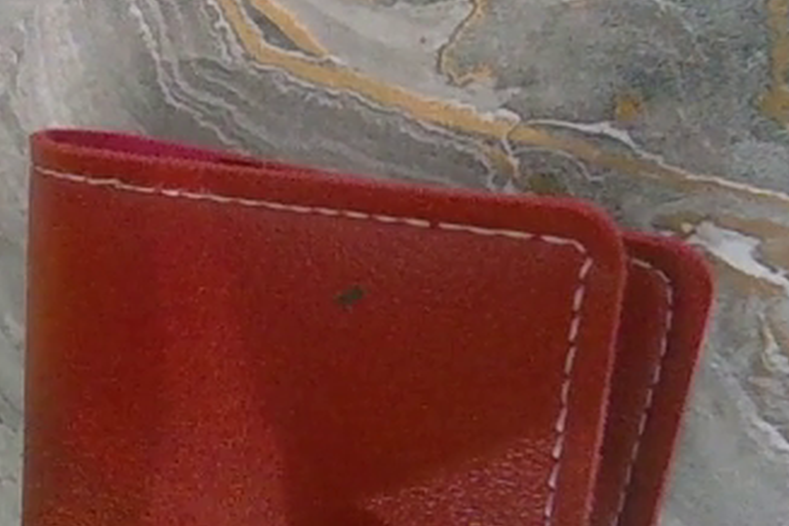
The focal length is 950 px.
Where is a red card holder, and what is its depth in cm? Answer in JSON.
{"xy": [404, 394], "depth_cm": 9.4}
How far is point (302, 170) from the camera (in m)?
0.106
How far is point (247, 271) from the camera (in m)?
0.101
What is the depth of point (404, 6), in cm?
10.8
